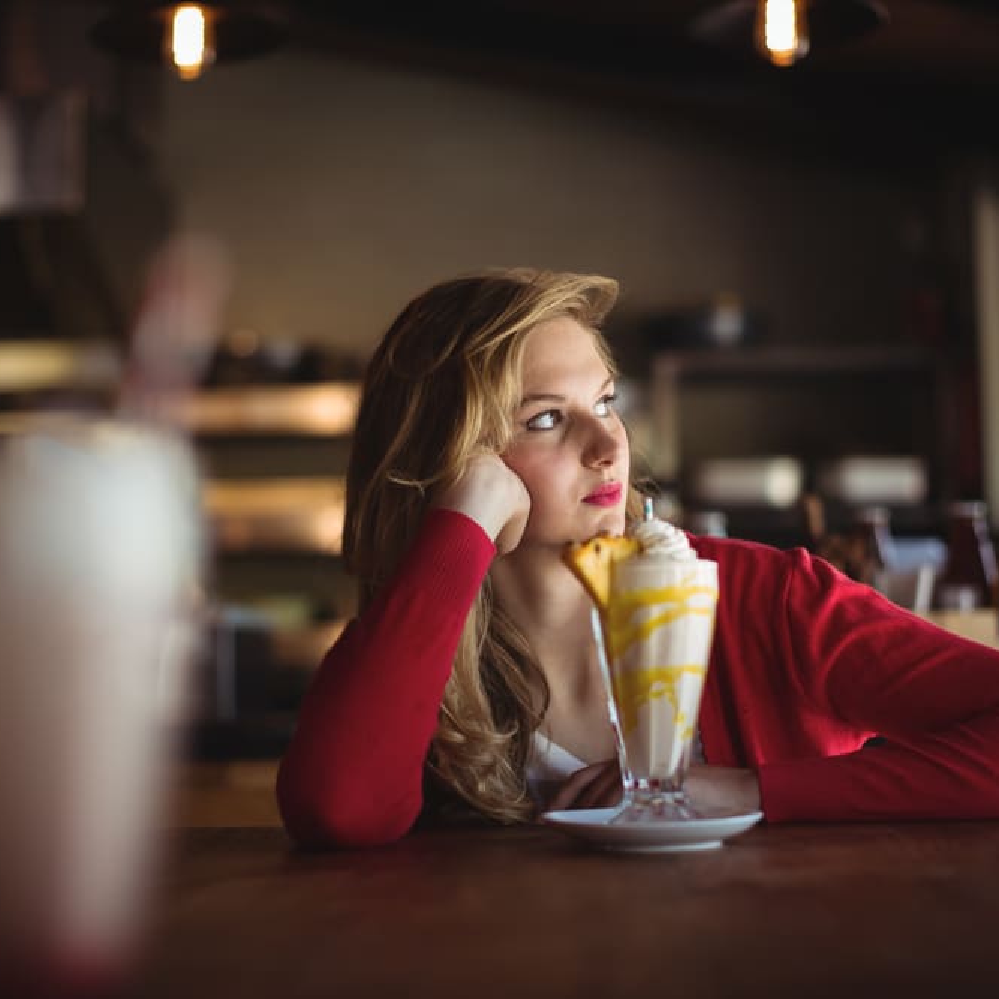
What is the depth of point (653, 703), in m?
1.11
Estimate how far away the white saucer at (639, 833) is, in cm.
105.9
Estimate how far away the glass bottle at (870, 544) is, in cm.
238.5
